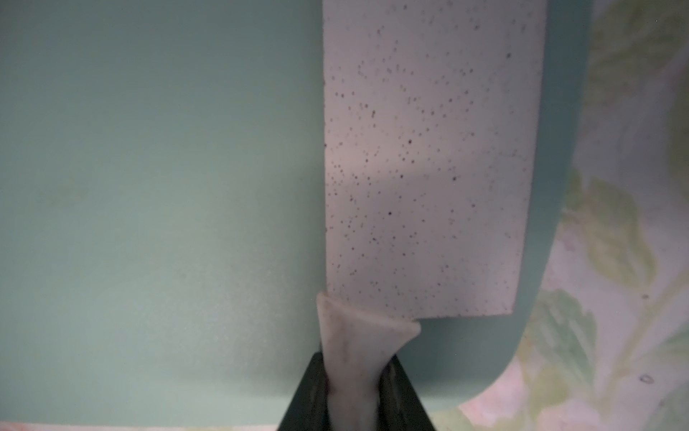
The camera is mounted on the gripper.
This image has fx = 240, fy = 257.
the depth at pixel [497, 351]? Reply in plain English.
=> Looking through the camera, pixel [497, 351] is about 10.0 cm away.
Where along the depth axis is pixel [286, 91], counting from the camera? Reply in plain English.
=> The picture puts pixel [286, 91] at a depth of 8.2 cm.
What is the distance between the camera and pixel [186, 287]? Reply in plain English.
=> In this image, the depth of pixel [186, 287] is roughly 9.6 cm.
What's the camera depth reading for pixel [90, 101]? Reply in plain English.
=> From the lens, pixel [90, 101] is about 8.3 cm away.
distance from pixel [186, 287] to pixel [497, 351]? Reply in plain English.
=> The segment joining pixel [186, 287] and pixel [497, 351] has a length of 12.9 cm.
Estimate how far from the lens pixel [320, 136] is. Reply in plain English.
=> In this image, the depth of pixel [320, 136] is roughly 8.5 cm.
